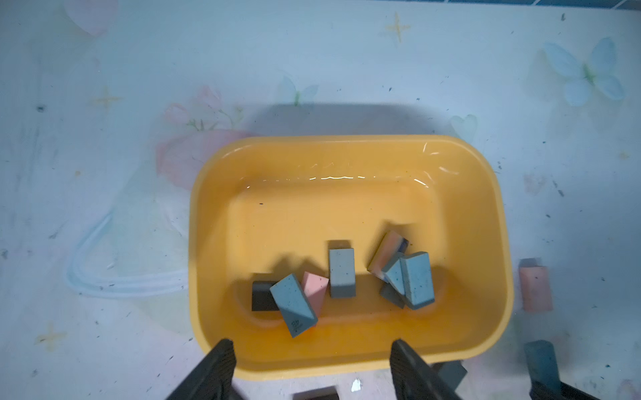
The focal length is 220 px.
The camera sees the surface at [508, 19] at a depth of 28.0 centimetres.
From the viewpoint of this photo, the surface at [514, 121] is 26.5 centimetres away.
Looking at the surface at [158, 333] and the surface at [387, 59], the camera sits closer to the surface at [158, 333].
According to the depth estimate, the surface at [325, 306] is 21.8 centimetres from the camera.
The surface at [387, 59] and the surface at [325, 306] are 26.4 centimetres apart.
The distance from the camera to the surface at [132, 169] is 22.1 centimetres.
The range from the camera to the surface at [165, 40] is 23.7 centimetres.
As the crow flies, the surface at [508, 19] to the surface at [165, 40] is 40.5 centimetres.
